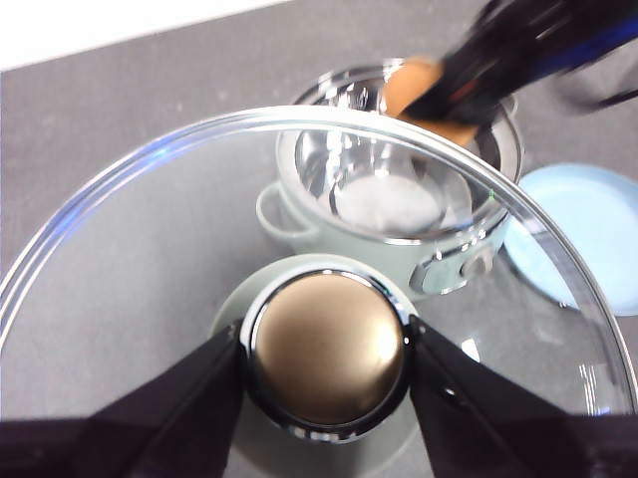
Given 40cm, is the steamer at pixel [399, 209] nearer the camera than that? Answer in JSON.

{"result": false}

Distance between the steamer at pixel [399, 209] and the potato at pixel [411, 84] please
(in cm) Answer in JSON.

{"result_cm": 15.0}

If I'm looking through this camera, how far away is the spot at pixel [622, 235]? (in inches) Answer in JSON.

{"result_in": 20.7}

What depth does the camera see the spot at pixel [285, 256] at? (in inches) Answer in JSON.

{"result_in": 21.1}

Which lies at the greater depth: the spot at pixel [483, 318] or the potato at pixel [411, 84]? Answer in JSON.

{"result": "spot at pixel [483, 318]"}

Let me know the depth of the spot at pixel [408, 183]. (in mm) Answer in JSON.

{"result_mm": 518}

